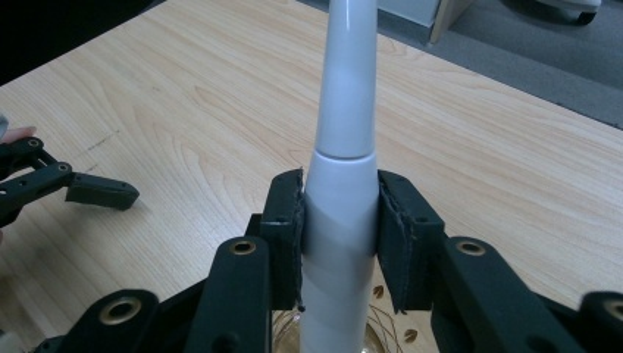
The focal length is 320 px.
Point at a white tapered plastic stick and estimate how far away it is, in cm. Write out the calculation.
Position in the image: (343, 180)
Edges: (309, 175), (377, 177)
Apparent span = sqrt((377 - 309)^2 + (177 - 175)^2) = 68 px
Physical span: about 1.8 cm
Depth = focal length * physical span / apparent span = 320 * 1.8 / 68 = 8.5 cm
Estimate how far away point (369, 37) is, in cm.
7.4
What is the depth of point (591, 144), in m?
0.261
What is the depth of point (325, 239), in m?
0.089
